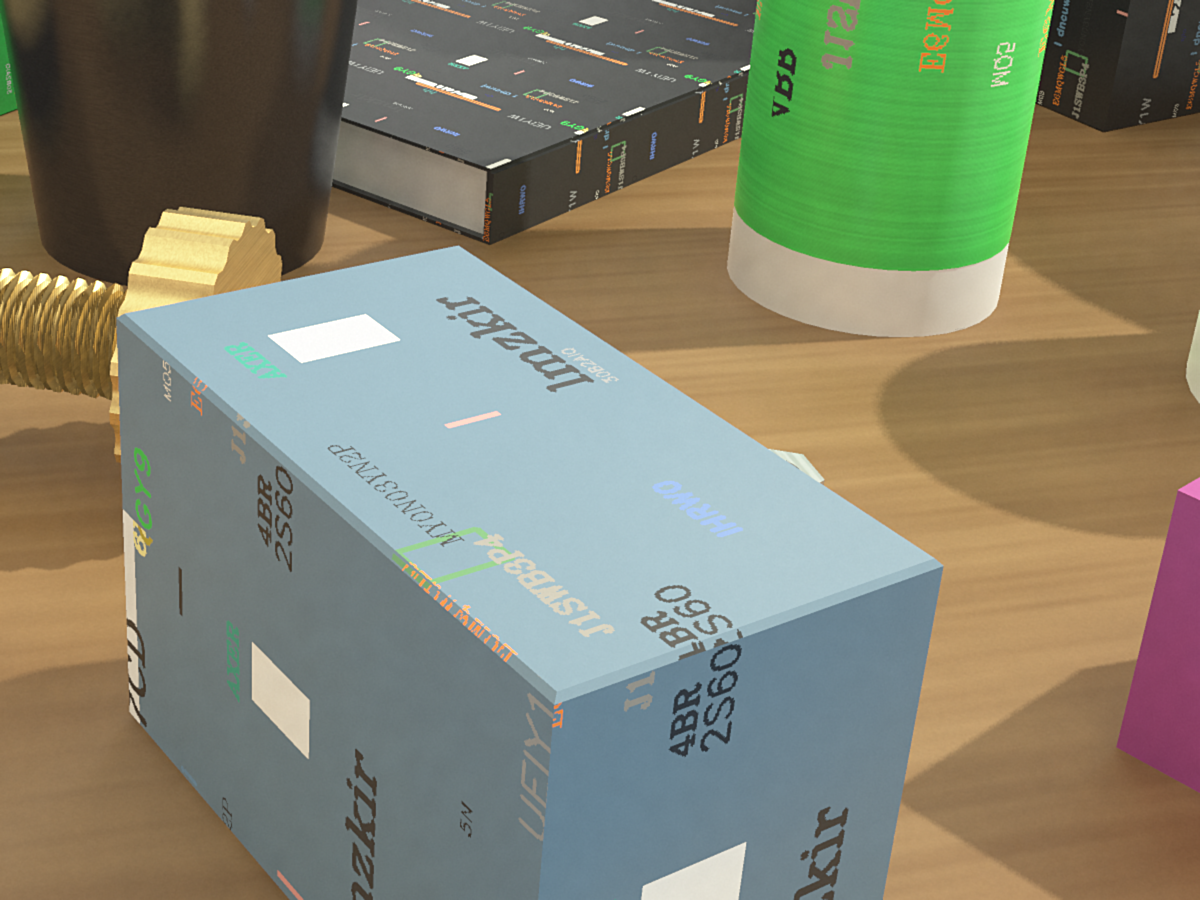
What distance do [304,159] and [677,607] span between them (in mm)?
234

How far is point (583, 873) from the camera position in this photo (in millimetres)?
217

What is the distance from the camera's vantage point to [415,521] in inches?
9.05

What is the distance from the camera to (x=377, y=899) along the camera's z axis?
246 mm

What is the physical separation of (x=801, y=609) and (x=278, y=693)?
0.233ft

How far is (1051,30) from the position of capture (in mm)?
569

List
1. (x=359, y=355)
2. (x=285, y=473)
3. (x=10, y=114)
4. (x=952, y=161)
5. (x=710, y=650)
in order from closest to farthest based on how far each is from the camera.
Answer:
(x=710, y=650), (x=285, y=473), (x=359, y=355), (x=952, y=161), (x=10, y=114)

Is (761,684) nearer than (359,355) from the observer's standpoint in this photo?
Yes

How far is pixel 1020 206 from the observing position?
0.510 meters

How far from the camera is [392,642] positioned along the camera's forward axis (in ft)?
0.748

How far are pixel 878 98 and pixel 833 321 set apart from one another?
4.9 centimetres

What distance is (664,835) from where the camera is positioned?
0.222 m

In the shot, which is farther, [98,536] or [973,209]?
[973,209]

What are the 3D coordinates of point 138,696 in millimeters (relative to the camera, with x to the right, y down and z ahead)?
(-65, 35, 296)

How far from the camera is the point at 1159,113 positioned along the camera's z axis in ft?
1.880

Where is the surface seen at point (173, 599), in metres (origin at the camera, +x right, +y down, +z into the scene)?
(-0.056, 0.020, 0.277)

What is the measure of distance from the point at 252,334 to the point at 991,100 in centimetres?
20.0
